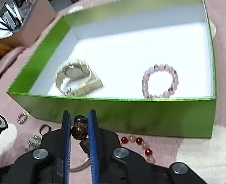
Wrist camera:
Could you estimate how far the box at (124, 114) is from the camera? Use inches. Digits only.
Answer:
7.4
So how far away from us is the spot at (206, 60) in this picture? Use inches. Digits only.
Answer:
9.5
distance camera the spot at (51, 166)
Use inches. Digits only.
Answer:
3.0
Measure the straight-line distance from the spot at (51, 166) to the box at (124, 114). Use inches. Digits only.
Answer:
4.6
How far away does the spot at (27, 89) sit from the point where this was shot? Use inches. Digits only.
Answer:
11.5
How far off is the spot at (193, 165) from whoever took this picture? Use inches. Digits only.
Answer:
6.9
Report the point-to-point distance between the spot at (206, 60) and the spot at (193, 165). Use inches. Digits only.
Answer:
5.5
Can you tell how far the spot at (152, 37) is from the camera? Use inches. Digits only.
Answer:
12.5
